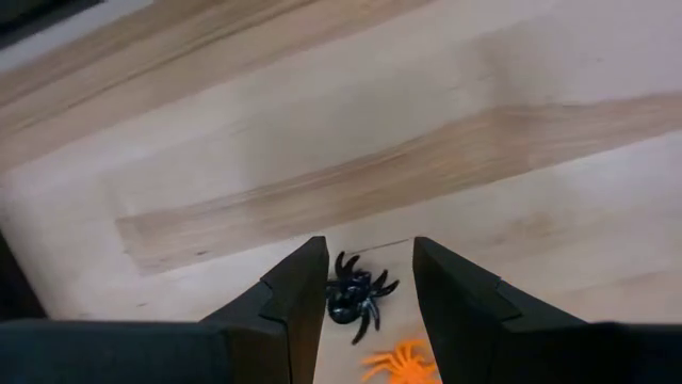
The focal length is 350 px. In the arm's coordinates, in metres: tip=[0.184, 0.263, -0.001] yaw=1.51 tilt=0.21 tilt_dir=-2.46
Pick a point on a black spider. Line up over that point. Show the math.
Black spider: pixel (356, 296)
Spot straight below the gripper: (376, 247)
Gap right in the image ~ -0.007 m
Gap up in the image ~ -0.017 m
Image right, in the arm's axes = (cos(yaw), sin(yaw)) = (cos(1.51), sin(1.51)) = (0.061, 0.998)
Image up, in the arm's axes = (-sin(yaw), cos(yaw)) = (-0.998, 0.061)
Move = gap right * image right + gap up * image up = -0.007 * (0.061, 0.998) + (-0.017) * (-0.998, 0.061) = (0.017, -0.008) m
Target = tip + move = (0.184, 0.263) + (0.017, -0.008) = (0.201, 0.255) m
Distance to move = sqrt(0.017**2 + (-0.008)**2) = 0.019 m
Lined up before moving (within 0.02 m)? 0.019 < 0.02, so yes
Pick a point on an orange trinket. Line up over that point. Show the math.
Orange trinket: pixel (403, 362)
Spot straight below the gripper: (376, 247)
Gap right in the image ~ 0.011 m
Gap up in the image ~ -0.044 m
Image right, in the arm's axes = (cos(yaw), sin(yaw)) = (cos(1.51), sin(1.51)) = (0.061, 0.998)
Image up, in the arm's axes = (-sin(yaw), cos(yaw)) = (-0.998, 0.061)
Move = gap right * image right + gap up * image up = 0.011 * (0.061, 0.998) + (-0.044) * (-0.998, 0.061) = (0.045, 0.008) m
Target = tip + move = (0.184, 0.263) + (0.045, 0.008) = (0.229, 0.271) m
Distance to move = sqrt(0.045**2 + 0.008**2) = 0.046 m
Lined up before moving (within 0.02 m)? 0.046 >= 0.02, so no
